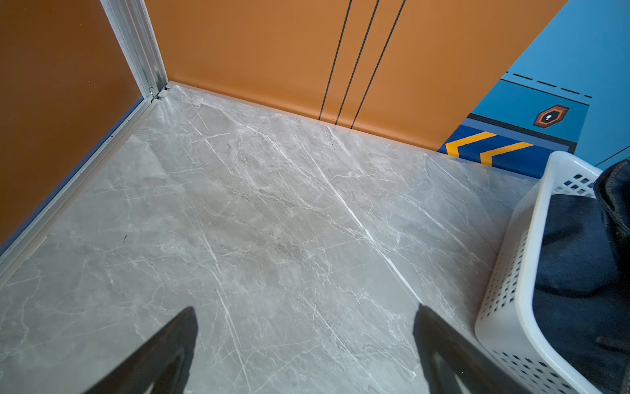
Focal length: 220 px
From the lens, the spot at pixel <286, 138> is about 40 cm away.
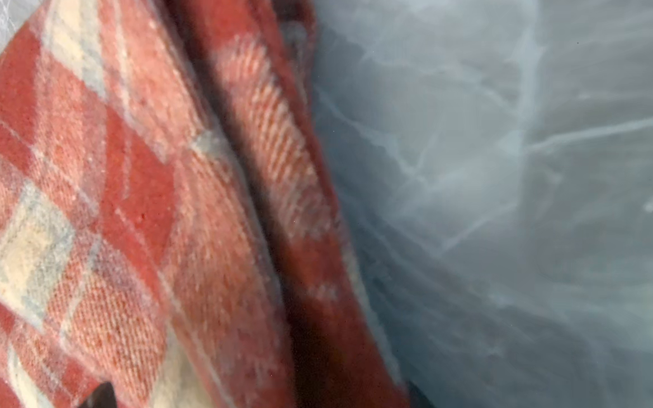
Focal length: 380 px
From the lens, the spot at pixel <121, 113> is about 9 cm away.
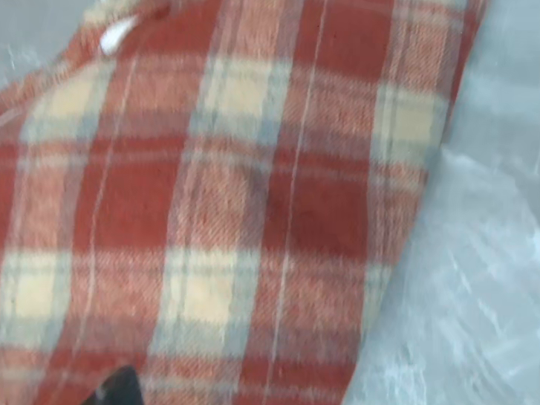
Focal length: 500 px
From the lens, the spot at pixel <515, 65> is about 28 cm away.
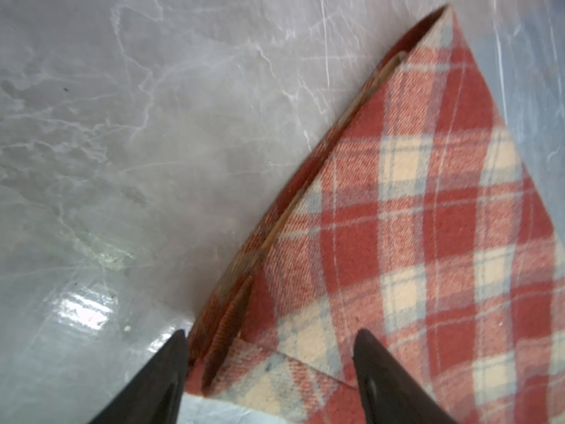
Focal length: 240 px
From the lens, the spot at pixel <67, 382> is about 11 cm away.
